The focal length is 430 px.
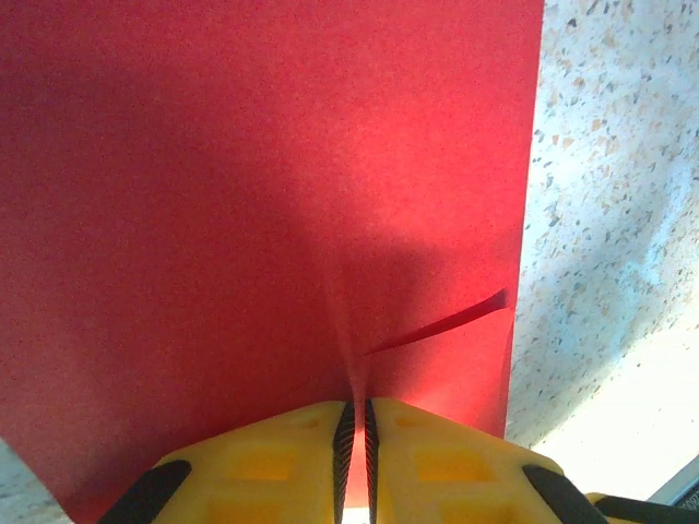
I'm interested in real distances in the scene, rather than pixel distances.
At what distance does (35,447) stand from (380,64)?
76 millimetres

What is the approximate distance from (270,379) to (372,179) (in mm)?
40

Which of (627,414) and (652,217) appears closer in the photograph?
(652,217)

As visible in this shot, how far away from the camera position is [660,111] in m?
0.11

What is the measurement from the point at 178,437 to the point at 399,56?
0.237 feet

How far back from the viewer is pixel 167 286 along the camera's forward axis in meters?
0.06

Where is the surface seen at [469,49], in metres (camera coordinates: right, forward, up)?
(0.020, 0.070, 0.035)

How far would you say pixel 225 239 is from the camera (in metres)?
0.06

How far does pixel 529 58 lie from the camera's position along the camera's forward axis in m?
0.08

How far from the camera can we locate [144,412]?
68 mm

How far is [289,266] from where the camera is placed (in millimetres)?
70

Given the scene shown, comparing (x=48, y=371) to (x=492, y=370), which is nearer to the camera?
(x=48, y=371)

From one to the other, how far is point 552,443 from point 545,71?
132 mm

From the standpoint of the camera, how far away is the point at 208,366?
2.75 inches

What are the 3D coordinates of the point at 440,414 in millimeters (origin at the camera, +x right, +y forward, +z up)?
(23, 105, -38)

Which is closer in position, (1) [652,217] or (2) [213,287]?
(2) [213,287]

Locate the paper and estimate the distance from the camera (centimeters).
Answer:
(218, 217), 6.2 centimeters

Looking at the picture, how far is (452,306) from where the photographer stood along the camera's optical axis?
0.302ft
